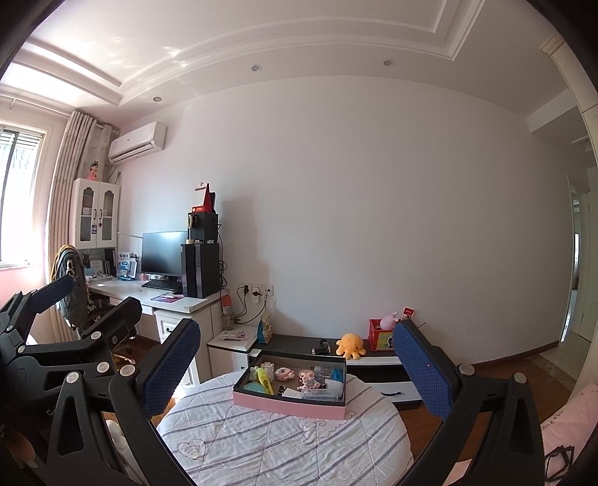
Question: From this vantage point, how far off is point (413,404)? I need it in feet.
Answer: approx. 3.9 ft

Question: Along the viewing direction, how far away is the round quilted table near (262,445)? I need it in feet.
Answer: approx. 1.2 ft

Question: What distance is point (266,318) from the camera at? I need it in feet.
Answer: approx. 5.3 ft

Question: Estimate how far from the lens the yellow-green tube near (264,380) is. I need it in feet.
Answer: approx. 1.9 ft

